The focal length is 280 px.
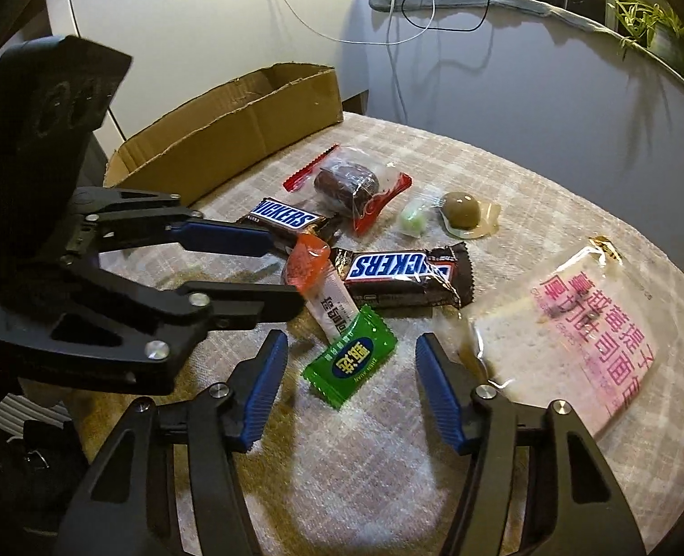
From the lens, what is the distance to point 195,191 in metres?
0.22

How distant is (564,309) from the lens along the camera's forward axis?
3.72 inches

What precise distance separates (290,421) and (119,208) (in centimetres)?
14.4

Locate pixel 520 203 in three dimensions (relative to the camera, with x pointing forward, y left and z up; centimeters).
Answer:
(17.4, -13.6, 5.6)

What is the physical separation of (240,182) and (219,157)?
0.106ft

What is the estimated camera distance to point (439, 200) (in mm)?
184

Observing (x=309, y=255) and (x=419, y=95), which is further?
(x=419, y=95)

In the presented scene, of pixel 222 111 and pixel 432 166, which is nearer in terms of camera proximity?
pixel 432 166

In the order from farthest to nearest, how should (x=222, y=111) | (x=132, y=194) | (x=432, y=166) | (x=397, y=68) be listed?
(x=397, y=68)
(x=222, y=111)
(x=432, y=166)
(x=132, y=194)

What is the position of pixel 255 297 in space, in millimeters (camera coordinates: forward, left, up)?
(108, 35, -8)

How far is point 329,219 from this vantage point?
168 mm

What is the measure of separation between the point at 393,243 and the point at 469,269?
0.174 feet

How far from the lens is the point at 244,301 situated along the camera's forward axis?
0.10m

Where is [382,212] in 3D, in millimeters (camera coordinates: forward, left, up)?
(186, -28, 45)

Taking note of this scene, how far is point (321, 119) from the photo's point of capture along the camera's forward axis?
0.26 m

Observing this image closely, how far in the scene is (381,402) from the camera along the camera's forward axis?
0.392 ft

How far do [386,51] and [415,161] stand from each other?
579 millimetres

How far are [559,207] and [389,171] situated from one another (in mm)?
144

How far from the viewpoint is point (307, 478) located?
0.10 metres

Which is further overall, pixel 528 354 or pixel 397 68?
pixel 397 68

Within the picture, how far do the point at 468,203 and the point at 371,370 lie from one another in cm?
11.8

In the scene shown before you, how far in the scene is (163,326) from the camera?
0.08m

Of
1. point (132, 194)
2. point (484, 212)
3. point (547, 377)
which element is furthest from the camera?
point (484, 212)
